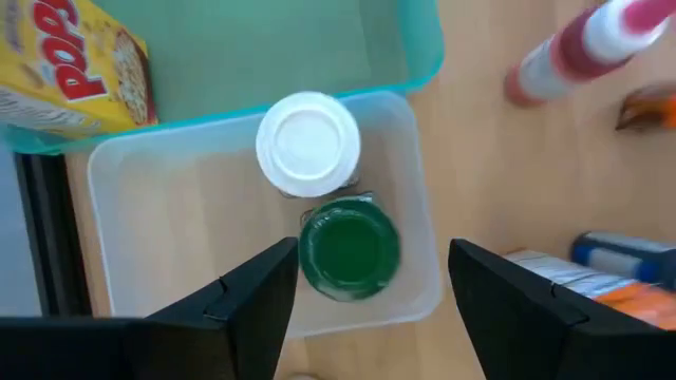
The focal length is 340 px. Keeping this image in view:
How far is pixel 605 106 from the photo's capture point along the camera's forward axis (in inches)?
9.69

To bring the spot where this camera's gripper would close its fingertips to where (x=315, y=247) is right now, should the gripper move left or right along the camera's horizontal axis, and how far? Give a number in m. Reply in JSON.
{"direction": "left", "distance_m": 0.021}

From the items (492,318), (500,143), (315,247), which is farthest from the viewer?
(500,143)

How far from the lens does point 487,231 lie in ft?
0.820

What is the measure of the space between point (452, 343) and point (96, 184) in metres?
0.258

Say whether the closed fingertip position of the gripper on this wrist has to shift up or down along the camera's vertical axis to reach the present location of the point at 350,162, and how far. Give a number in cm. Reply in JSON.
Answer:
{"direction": "up", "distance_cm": 3.2}

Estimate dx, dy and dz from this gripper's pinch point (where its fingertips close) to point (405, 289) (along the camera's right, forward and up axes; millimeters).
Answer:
(37, 143, -52)

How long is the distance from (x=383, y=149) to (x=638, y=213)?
19.1cm

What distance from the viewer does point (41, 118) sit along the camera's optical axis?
0.560 ft

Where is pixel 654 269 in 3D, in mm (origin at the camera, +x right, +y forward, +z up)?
(167, 180, -41)

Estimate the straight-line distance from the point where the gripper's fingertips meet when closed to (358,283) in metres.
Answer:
0.038

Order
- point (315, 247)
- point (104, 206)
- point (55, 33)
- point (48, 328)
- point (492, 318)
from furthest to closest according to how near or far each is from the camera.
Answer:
point (104, 206) → point (55, 33) → point (315, 247) → point (492, 318) → point (48, 328)

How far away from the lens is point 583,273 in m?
0.169

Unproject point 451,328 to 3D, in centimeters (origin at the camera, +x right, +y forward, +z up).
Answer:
(8.1, 25.1, -10.0)

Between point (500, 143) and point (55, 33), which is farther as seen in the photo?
point (500, 143)

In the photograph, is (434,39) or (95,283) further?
(95,283)

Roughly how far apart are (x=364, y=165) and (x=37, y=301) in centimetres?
26.7

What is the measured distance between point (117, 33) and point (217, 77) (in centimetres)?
6.5

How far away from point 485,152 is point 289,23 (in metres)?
0.173

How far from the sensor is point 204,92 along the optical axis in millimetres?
254

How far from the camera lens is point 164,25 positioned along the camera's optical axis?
0.255m

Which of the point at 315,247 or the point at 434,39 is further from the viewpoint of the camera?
the point at 434,39

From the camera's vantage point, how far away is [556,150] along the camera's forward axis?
0.248 meters

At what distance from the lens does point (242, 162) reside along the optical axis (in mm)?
254

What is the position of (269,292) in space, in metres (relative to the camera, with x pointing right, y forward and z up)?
(-0.016, 0.077, -0.022)

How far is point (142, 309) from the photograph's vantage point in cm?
25.7

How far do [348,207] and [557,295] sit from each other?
0.286 ft
